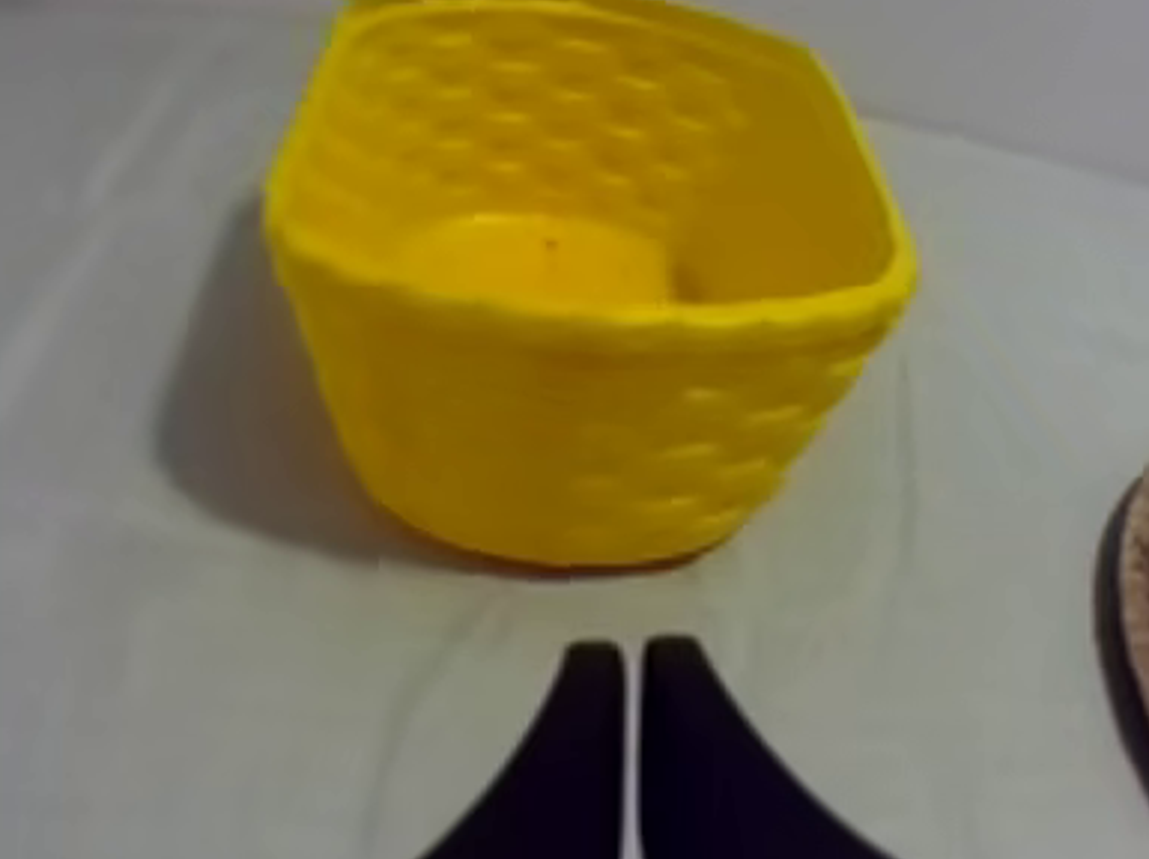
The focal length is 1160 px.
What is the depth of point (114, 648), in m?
0.33
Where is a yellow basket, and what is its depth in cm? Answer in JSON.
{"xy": [592, 246], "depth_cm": 49.8}
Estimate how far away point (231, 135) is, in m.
0.55
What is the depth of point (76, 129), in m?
0.55
